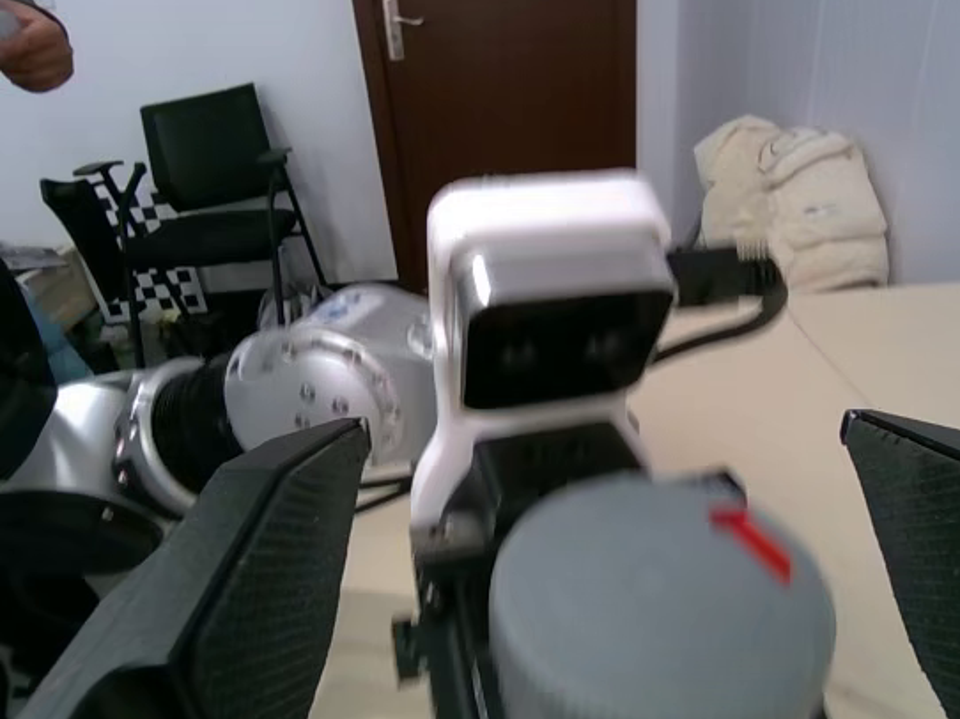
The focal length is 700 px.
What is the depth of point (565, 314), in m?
0.131
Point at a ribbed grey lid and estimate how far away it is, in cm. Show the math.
Location: (650, 636)
Edge pixels: (491, 598), (834, 643)
Span in the image = √((834 − 491)² + (643 − 598)²) = 346 px
True span ≈ 4.6 cm
Depth = focal length × true span ÷ span in the image = 700 × 4.6 ÷ 346 = 9.3 cm
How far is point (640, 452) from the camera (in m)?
0.166
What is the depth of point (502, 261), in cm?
12.7
